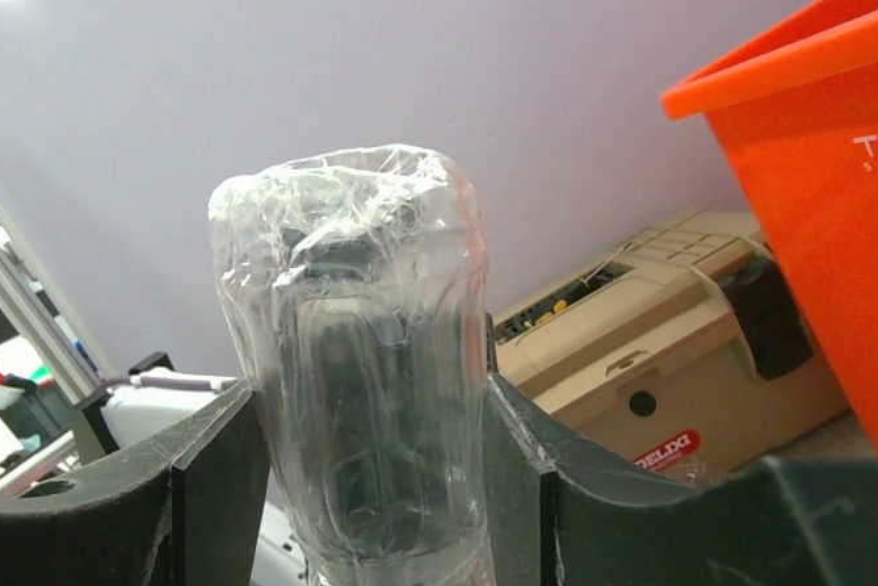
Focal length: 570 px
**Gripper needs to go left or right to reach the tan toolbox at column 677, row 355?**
right

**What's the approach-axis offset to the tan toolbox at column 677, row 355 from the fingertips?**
roughly 21.6 centimeters

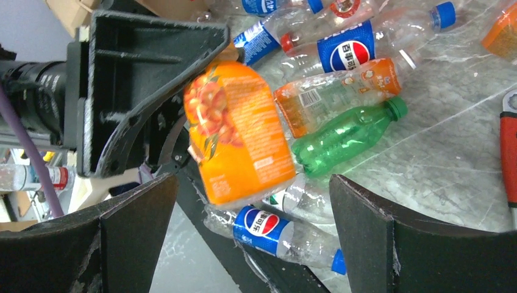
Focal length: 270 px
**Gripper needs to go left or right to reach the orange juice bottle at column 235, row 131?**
left

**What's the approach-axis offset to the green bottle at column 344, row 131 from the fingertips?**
roughly 15.7 centimeters

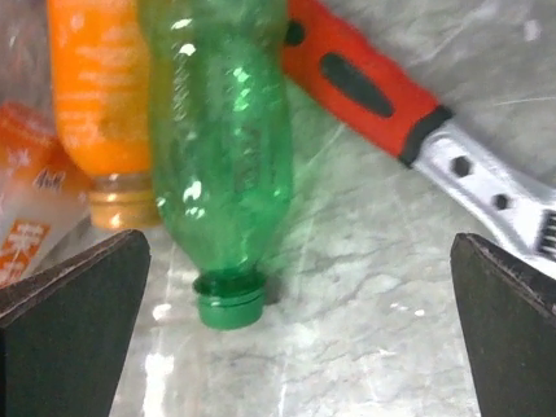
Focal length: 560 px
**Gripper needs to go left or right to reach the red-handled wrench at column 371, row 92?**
right

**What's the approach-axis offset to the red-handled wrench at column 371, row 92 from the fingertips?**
roughly 9.5 centimeters

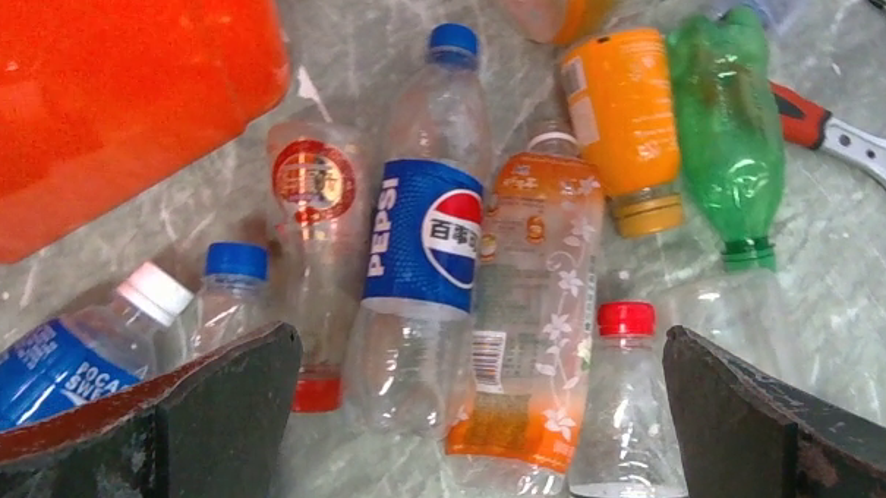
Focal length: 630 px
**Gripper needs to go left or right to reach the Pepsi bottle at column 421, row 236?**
left

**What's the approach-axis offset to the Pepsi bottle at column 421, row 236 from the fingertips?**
roughly 13.3 centimeters

